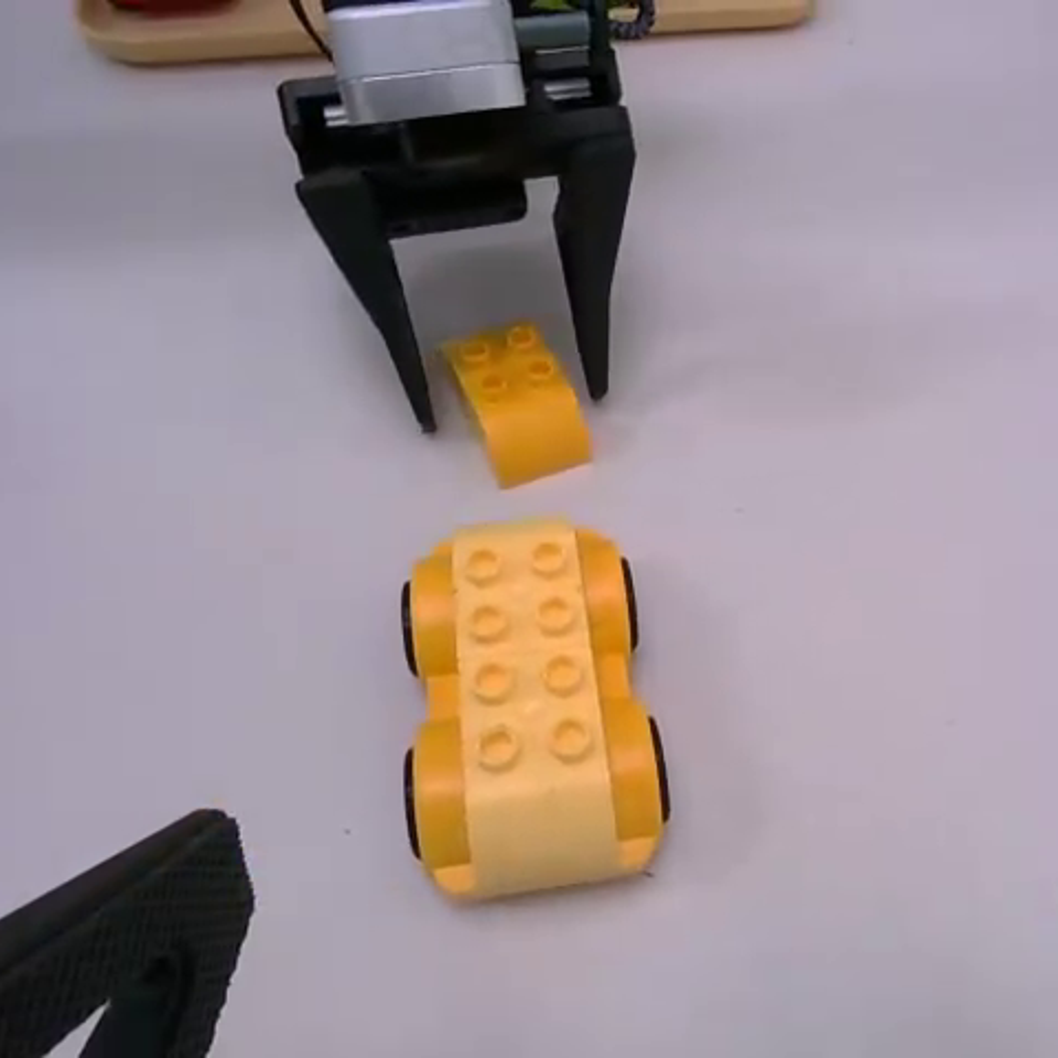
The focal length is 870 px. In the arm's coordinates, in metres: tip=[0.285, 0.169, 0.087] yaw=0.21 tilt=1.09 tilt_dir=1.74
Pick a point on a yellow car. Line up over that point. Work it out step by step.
Yellow car: pixel (534, 761)
Going straight down, the gripper lands at: (618, 1016)
Error right in the image ≈ -0.020 m
Error up in the image ≈ 0.044 m
Image right, in the arm's axes = (cos(yaw), sin(yaw)) = (cos(0.21), sin(0.21)) = (0.978, 0.208)
Image up, in the arm's axes = (-sin(yaw), cos(yaw)) = (-0.208, 0.978)
Move = error right × image right + error up × image up = -0.020 × (0.978, 0.208) + 0.044 × (-0.208, 0.978) = (-0.029, 0.039) m
New position = tip + move = (0.285, 0.169) + (-0.029, 0.039) = (0.256, 0.208) m
Length of the move = √((-0.029)² + 0.039²) = 0.049 m
Lined up already (within 0.02 m)? 0.049 ≥ 0.02, so no
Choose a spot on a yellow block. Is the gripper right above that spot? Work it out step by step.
Yellow block: pixel (514, 386)
Going straight down, the gripper lands at: (618, 1016)
Error right in the image ≈ -0.038 m
Error up in the image ≈ 0.176 m
Image right, in the arm's axes = (cos(yaw), sin(yaw)) = (cos(0.21), sin(0.21)) = (0.978, 0.208)
Image up, in the arm's axes = (-sin(yaw), cos(yaw)) = (-0.208, 0.978)
Move = error right × image right + error up × image up = -0.038 × (0.978, 0.208) + 0.176 × (-0.208, 0.978) = (-0.074, 0.164) m
New position = tip + move = (0.285, 0.169) + (-0.074, 0.164) = (0.211, 0.333) m
Length of the move = √((-0.074)² + 0.164²) = 0.180 m
Lined up (within 0.02 m)? 0.180 ≥ 0.02, so no
